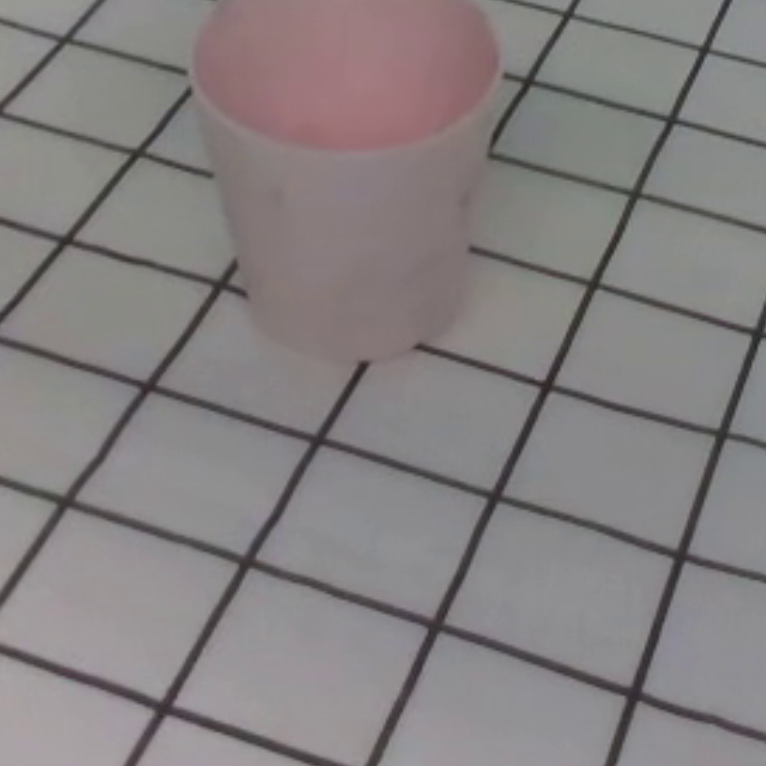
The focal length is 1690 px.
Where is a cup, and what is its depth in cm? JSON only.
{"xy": [342, 77], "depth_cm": 45.0}
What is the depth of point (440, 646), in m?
0.388
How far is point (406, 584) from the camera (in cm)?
40.0
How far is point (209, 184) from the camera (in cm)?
49.4
